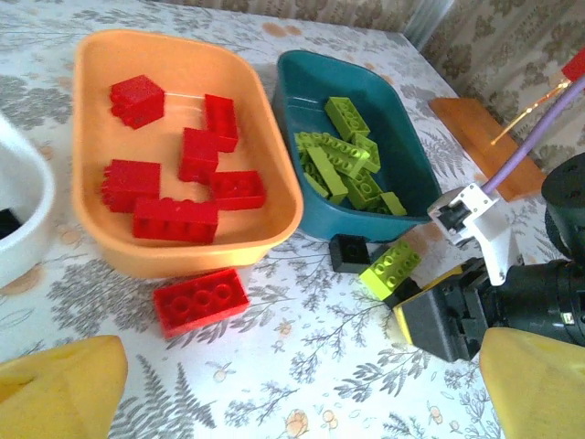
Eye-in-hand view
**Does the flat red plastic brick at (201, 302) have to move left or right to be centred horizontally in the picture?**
Right

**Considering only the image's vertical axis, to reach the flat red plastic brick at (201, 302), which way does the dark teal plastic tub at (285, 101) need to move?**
Down

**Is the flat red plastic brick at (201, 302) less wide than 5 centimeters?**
Yes

